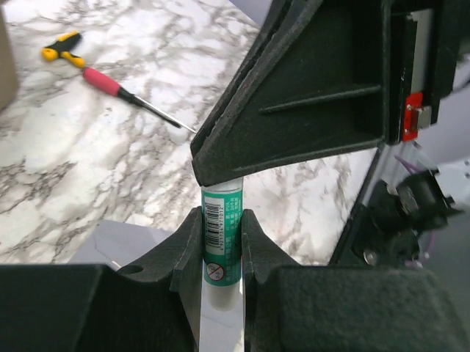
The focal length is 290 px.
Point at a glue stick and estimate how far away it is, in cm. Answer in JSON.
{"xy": [222, 198], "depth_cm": 12.8}
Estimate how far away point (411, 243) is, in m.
0.544
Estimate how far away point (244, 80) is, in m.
0.115
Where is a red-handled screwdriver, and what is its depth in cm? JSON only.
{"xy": [98, 80], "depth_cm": 43.0}
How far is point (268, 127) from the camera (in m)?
0.117
